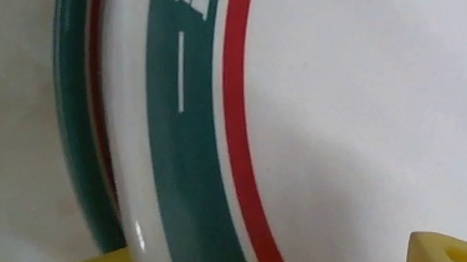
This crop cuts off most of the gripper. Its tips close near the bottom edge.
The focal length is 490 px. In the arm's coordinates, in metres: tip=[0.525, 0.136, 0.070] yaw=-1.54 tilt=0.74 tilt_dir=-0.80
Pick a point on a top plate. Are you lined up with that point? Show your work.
Top plate: pixel (403, 22)
Going straight down, the gripper lands at: (208, 201)
Error right in the picture ≈ 0.037 m
Error up in the picture ≈ 0.049 m
Picture right, in the arm's axes = (cos(yaw), sin(yaw)) = (cos(-1.54), sin(-1.54)) = (0.031, -1.000)
Picture up, in the arm's axes = (-sin(yaw), cos(yaw)) = (1.000, 0.031)
Move = error right × picture right + error up × picture up = 0.037 × (0.031, -1.000) + 0.049 × (1.000, 0.031) = (0.050, -0.035) m
New position = tip + move = (0.525, 0.136) + (0.050, -0.035) = (0.575, 0.101) m
Length of the move = √(0.050² + (-0.035)²) = 0.061 m
Lined up (within 0.02 m)? 0.061 ≥ 0.02, so no
